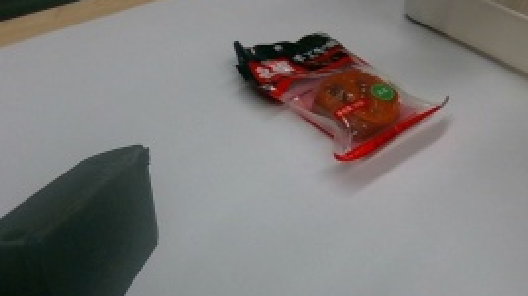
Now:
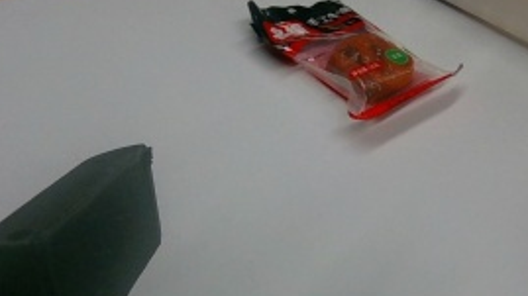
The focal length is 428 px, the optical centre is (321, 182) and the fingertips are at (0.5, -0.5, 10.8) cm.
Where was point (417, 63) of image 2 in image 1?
[403, 98]
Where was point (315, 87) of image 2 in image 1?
[301, 125]
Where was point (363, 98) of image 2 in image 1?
[349, 137]
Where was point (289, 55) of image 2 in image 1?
[274, 96]
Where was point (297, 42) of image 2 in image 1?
[282, 81]
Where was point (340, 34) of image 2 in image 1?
[326, 70]
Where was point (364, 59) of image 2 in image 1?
[348, 97]
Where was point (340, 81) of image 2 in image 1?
[325, 121]
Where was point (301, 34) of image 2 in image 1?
[287, 72]
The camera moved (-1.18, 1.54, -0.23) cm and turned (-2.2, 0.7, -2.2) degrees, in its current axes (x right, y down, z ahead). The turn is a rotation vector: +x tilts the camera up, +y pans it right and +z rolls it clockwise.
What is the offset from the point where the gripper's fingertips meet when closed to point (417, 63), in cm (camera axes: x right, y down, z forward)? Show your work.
In image 1: (403, 98)
Lens distortion: small
Without the rotation = (403, 98) rotated by (2.2, -0.7, 2.2) degrees = (402, 84)
Shift in y = 84 - 63 = 21 px
Pixels from centre = 84 - 182 = -98 px
Depth = (focal length * move down - pixels from centre * move ahead) / shift = (428 * 1.54 - (-98) * (-0.23)) / 21 = (659.12 - 22.54) / 21 = 636.58 / 21 = 30.3 cm
Right of the camera = (x - centre x) * depth / focal length = (417 - 321) * 30.3 / 428 = 6.8 cm
Down from the camera = (y - centre y) * depth / focal length = (63 - 182) * 30.3 / 428 = -8.4 cm
From the fingertips = (right, down, depth) - fingertips = (6.8, -8.4, 30.3) - (0.5, -0.5, 10.8) = (6.3, -7.9, 19.5) cm
Would closing now pinch that exact spot? no
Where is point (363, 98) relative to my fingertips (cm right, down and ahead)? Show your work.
In image 1: (349, 137)
Lens distortion: small
Without the rotation = (349, 137) rotated by (2.2, -0.7, 2.2) degrees = (346, 121)
Shift in y = 121 - 98 = 23 px
Pixels from centre = 121 - 182 = -61 px
Depth = (focal length * move down - pixels from centre * move ahead) / shift = (428 * 1.54 - (-61) * (-0.23)) / 23 = (659.12 - 14.03) / 23 = 645.09 / 23 = 28.0 cm
Right of the camera = (x - centre x) * depth / focal length = (363 - 321) * 28.0 / 428 = 2.7 cm
Down from the camera = (y - centre y) * depth / focal length = (98 - 182) * 28.0 / 428 = -5.5 cm
From the fingertips = (right, down, depth) - fingertips = (2.7, -5.5, 28.0) - (0.5, -0.5, 10.8) = (2.2, -5.0, 17.2) cm
Would closing now pinch that exact spot? no
